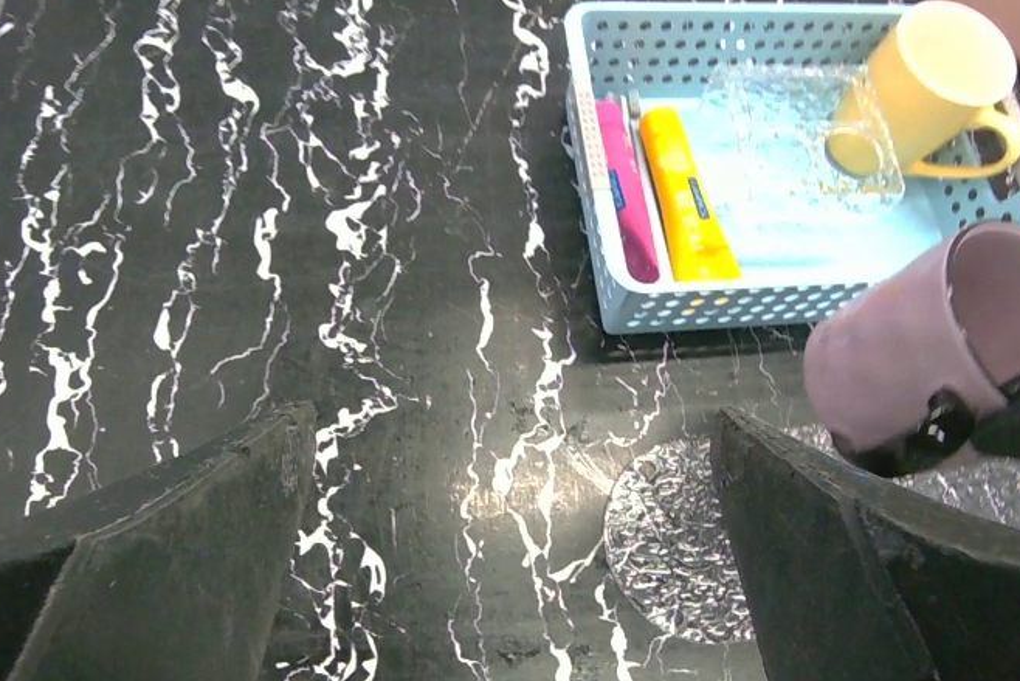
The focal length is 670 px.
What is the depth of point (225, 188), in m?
0.450
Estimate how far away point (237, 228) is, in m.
0.439
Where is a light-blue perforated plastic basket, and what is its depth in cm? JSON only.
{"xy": [650, 48], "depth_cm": 46.4}
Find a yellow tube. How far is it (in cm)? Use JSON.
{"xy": [704, 261], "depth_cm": 44.2}
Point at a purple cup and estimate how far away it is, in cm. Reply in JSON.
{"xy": [991, 300], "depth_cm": 28.9}
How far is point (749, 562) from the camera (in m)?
0.127
